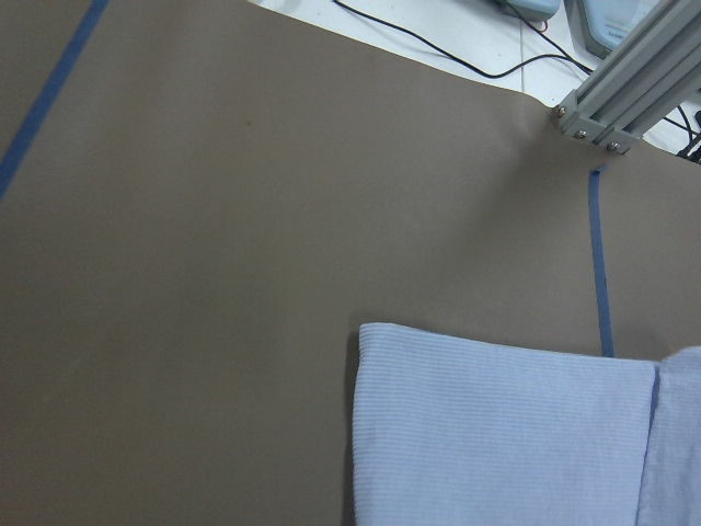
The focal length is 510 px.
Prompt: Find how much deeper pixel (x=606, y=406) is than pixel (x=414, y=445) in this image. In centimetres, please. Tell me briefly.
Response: Seen from the camera, pixel (x=606, y=406) lies further off than pixel (x=414, y=445) by about 4.7 centimetres.

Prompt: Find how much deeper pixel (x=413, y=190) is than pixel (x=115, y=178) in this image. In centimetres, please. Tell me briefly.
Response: Seen from the camera, pixel (x=413, y=190) lies further off than pixel (x=115, y=178) by about 6.1 centimetres.

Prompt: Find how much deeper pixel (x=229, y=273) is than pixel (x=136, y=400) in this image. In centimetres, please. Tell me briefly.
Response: Seen from the camera, pixel (x=229, y=273) lies further off than pixel (x=136, y=400) by about 4.2 centimetres.

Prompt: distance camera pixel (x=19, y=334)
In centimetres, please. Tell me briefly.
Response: Along the camera's viewing axis, pixel (x=19, y=334) is 25.1 centimetres out.

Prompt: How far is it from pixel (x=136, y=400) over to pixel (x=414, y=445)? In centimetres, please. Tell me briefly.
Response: The segment joining pixel (x=136, y=400) and pixel (x=414, y=445) has a length of 14.8 centimetres.

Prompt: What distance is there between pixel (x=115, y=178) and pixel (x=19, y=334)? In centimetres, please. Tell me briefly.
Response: Going straight from pixel (x=115, y=178) to pixel (x=19, y=334) covers 10.2 centimetres.

